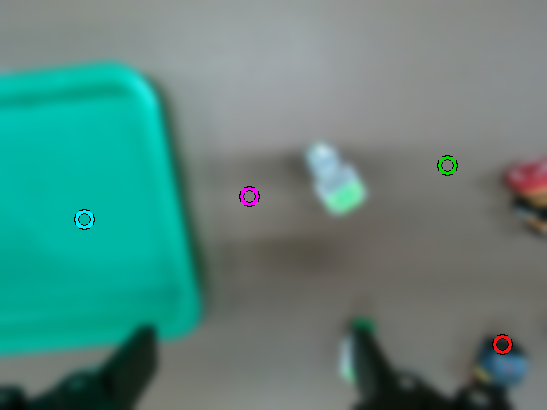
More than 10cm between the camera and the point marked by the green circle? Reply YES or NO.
YES.
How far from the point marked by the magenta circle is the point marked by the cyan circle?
Approx. 17.1cm.
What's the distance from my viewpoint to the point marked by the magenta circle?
Approx. 32.3cm.
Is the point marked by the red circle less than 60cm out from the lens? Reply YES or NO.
YES.
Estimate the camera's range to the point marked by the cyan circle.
Approx. 33.3cm.
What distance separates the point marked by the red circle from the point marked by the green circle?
Approx. 21.2cm.
